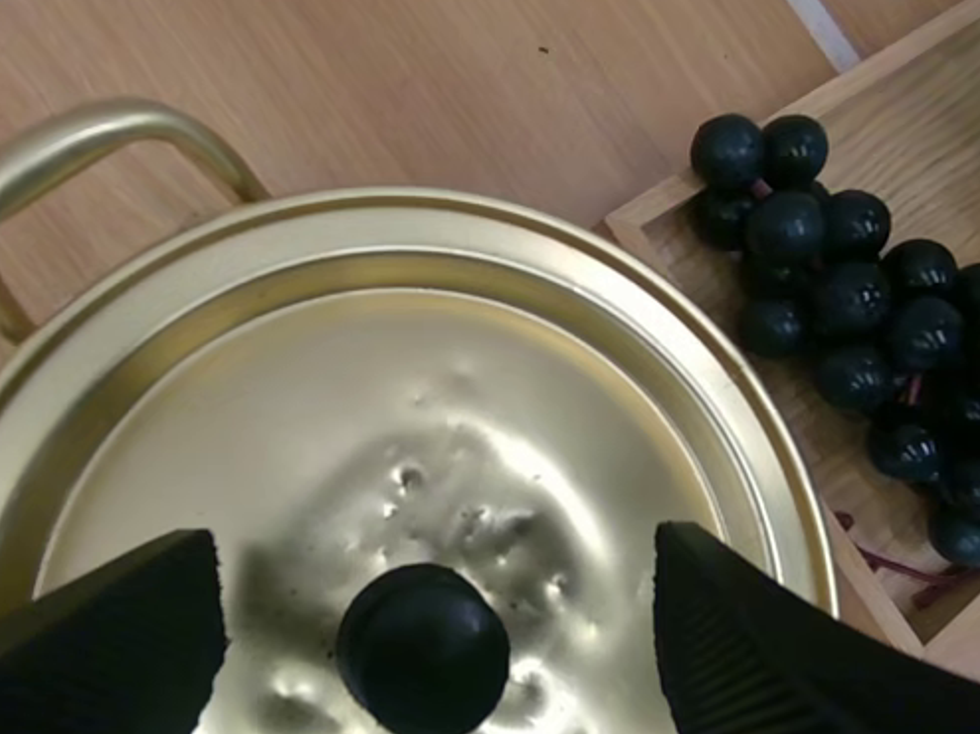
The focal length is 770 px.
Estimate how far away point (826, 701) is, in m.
0.065
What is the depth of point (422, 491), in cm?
14.5
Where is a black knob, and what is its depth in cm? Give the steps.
Position in the image: (424, 651)
Endpoints: (367, 711), (482, 596)
Size in pixels = √((482 − 367)² + (711 − 596)²) = 163 px
Real size ≈ 2.4 cm
Distance from the camera = focal length × real size ÷ size in pixels = 770 × 2.4 ÷ 163 = 11.3 cm
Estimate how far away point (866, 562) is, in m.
0.219
